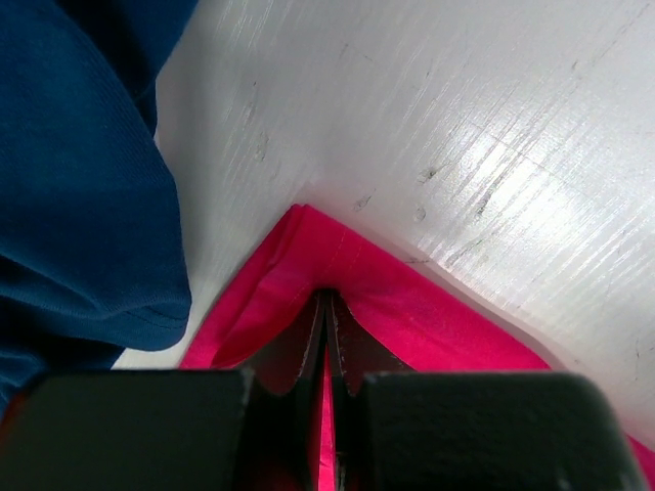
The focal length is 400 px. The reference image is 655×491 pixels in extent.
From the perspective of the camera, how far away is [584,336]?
0.142 meters

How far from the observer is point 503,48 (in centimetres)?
10.0

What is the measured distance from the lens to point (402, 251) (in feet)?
0.448

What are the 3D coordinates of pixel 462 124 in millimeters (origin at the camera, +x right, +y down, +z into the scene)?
(37, -36, 112)

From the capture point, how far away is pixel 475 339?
14.7 centimetres

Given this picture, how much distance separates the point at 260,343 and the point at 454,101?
0.114m

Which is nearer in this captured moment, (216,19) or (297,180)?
(216,19)

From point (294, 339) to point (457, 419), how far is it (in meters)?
0.067

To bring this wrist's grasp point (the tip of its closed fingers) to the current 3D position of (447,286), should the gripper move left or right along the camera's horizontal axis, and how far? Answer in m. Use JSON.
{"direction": "right", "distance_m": 0.043}

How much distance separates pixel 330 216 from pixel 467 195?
0.044 metres

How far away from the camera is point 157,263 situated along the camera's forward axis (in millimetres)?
114

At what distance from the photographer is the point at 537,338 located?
0.146 metres

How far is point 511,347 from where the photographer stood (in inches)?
5.74

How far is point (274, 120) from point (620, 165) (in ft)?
0.324

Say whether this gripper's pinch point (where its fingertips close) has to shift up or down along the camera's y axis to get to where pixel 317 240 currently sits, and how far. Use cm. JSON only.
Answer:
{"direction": "up", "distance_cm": 2.1}

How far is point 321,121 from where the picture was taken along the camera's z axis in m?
0.118

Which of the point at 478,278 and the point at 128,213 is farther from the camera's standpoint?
the point at 478,278

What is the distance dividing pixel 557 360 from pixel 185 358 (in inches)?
6.06

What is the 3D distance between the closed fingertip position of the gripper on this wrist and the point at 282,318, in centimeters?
2.0

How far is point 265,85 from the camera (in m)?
0.115

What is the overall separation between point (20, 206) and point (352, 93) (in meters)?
0.087

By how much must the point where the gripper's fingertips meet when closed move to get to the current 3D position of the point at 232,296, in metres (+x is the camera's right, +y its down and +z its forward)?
(-0.037, 0.000, 0.009)

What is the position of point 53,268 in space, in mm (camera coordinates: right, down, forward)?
(-68, 4, 97)

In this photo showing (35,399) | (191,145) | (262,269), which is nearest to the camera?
(35,399)

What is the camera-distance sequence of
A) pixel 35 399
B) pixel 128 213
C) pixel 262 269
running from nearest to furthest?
1. pixel 35 399
2. pixel 128 213
3. pixel 262 269

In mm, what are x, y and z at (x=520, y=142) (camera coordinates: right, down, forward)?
(53, -31, 111)

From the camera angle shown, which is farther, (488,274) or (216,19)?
(488,274)
